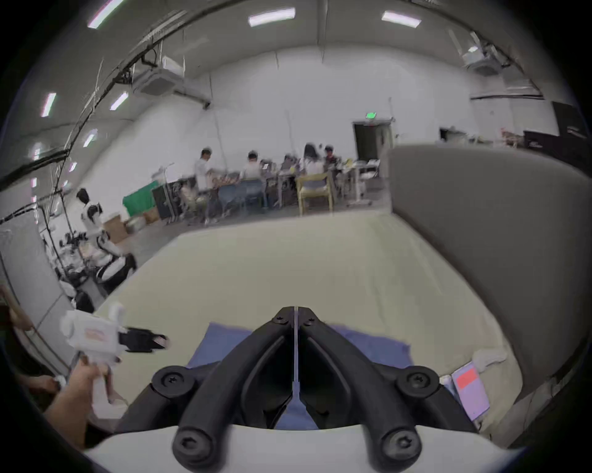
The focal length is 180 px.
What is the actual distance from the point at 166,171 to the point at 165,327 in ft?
25.895

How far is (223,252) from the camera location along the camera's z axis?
104.7cm

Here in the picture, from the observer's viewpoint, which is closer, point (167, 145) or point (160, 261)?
point (160, 261)

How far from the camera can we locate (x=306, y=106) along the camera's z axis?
4.666m

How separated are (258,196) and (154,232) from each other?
350.0cm

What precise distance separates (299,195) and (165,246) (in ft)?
7.155

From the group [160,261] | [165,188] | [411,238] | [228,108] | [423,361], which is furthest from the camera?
[228,108]

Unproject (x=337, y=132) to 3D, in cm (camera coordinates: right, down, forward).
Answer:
(133.5, -340.5, 496.3)

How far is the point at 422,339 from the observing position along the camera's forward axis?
0.344 m

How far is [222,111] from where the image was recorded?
480.5 centimetres

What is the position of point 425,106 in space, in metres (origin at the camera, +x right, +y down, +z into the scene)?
(4.758, -4.821, 4.073)

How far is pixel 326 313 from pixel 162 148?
842.8cm

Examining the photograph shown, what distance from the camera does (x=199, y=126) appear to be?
5024mm

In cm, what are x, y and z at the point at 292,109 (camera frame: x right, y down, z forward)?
(-11.9, -415.2, 472.9)

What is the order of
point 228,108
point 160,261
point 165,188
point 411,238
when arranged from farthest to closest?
point 228,108
point 165,188
point 160,261
point 411,238

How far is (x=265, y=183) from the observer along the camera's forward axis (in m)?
3.144

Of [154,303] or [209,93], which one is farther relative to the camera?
[209,93]

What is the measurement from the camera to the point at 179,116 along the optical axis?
189.29 inches

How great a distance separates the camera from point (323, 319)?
19.52 inches

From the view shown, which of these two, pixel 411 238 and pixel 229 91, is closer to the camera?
pixel 411 238

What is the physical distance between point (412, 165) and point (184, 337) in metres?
1.330

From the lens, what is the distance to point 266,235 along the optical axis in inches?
46.22

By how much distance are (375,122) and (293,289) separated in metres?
6.330
